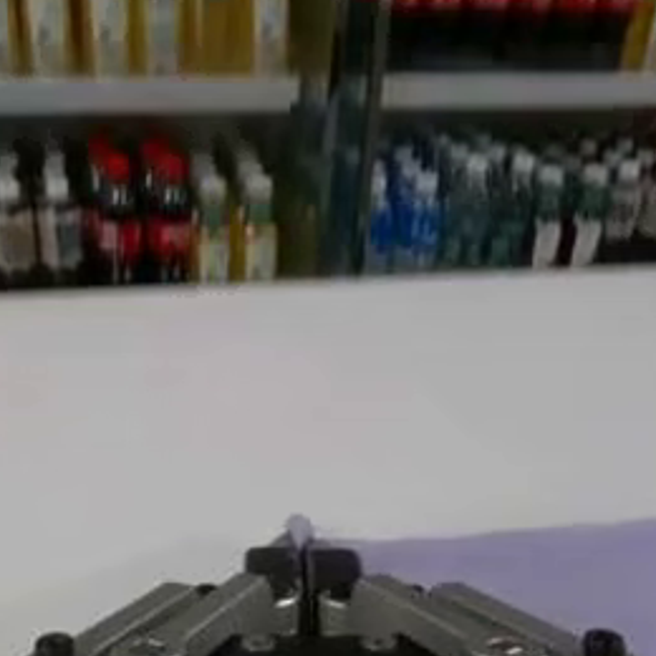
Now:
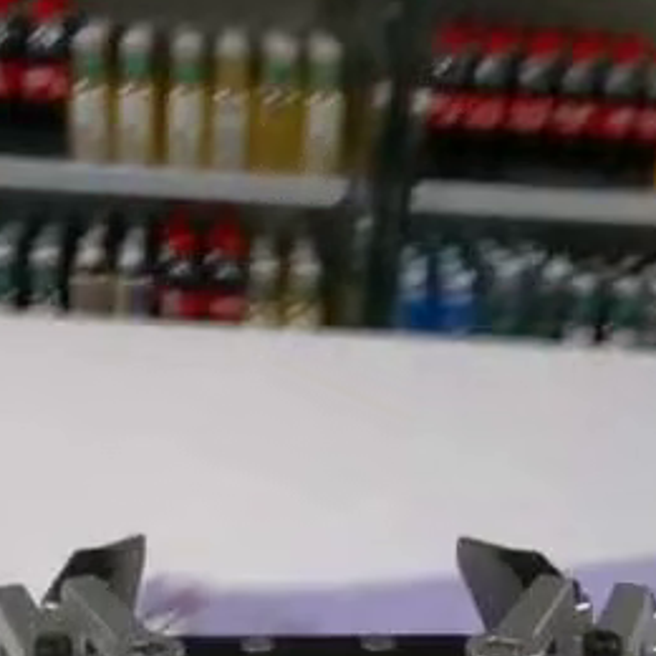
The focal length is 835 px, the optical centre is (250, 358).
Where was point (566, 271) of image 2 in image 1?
[533, 163]
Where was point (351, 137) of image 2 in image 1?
[300, 27]
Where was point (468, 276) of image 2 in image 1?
[430, 178]
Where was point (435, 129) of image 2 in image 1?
[398, 13]
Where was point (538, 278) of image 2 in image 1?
[506, 174]
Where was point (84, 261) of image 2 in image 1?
out of view
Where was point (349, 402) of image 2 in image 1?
[532, 381]
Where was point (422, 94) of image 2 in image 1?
out of view
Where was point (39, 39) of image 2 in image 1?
out of view
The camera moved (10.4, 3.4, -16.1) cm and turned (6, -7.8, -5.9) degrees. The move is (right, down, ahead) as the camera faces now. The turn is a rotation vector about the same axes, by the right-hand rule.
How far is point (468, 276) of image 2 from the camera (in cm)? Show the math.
Match in image 1: (430, 178)
Lens distortion: small
Without the rotation = (430, 178) rotated by (-6, 7.8, 5.9) degrees = (563, 288)
Shift in x = 563 − 468 = 95 px
Pixels from centre = 563 − 250 = 313 px
Depth = (focal length × move right − pixels from centre × move ahead) ÷ shift = (835 × 10.4 − 313 × (-16.1)) ÷ 95 = (8684 − (-5039.3)) ÷ 95 = 13723.3 ÷ 95 = 144.5 cm
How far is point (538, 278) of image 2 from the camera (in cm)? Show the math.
Match in image 1: (506, 174)
Lens distortion: small
Without the rotation = (506, 174) rotated by (-6, 7.8, 5.9) degrees = (645, 291)
Shift in x = 645 − 538 = 107 px
Pixels from centre = 645 − 250 = 395 px
Depth = (focal length × move right − pixels from centre × move ahead) ÷ shift = (835 × 10.4 − 395 × (-16.1)) ÷ 107 = (8684 − (-6359.5)) ÷ 107 = 15043.5 ÷ 107 = 140.6 cm
